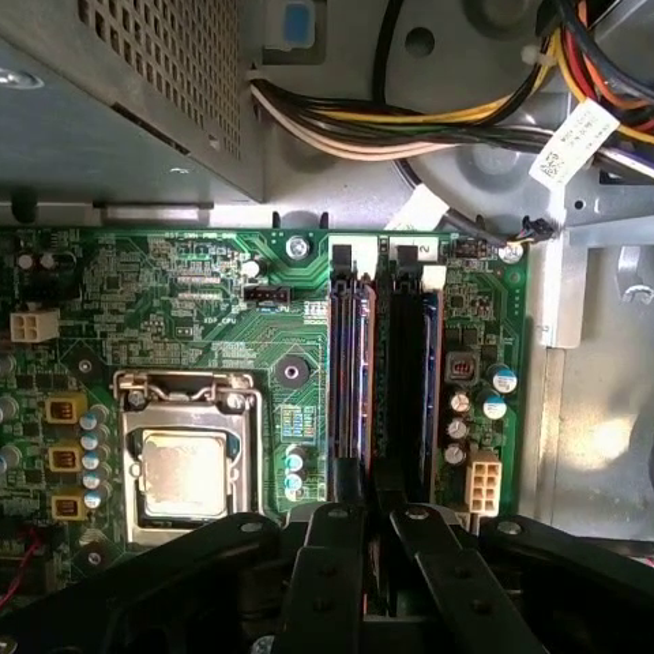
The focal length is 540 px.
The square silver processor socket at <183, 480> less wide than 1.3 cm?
no
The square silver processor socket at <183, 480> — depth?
7.6 in
